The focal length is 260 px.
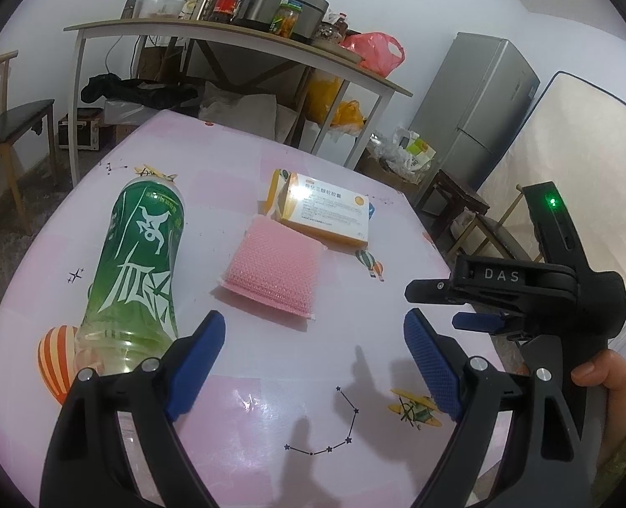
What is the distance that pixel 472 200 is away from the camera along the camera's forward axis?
1253mm

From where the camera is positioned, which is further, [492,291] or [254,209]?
[254,209]

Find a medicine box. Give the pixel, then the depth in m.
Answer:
(328, 212), 0.312 m

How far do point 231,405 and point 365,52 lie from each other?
1039mm

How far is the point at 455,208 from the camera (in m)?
1.31

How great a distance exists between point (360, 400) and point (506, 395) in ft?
0.50

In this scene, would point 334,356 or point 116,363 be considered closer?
point 116,363

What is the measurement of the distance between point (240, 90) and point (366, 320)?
1.54m

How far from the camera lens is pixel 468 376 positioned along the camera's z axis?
2.55 inches

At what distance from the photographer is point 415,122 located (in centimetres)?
191.5

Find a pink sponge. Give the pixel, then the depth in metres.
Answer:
(272, 268), 0.220 metres

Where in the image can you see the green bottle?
(140,264)

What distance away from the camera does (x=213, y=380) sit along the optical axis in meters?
0.16

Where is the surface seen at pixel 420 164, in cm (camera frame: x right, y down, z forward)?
(77.9, -64.6, 166.1)

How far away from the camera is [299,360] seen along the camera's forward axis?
196 mm

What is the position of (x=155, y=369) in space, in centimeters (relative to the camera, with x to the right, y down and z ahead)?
(-5.1, 3.8, 6.5)

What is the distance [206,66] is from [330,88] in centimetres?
87.6

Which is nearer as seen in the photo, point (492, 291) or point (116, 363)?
point (116, 363)

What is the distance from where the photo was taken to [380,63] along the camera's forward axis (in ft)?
2.48

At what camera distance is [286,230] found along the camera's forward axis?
0.884ft
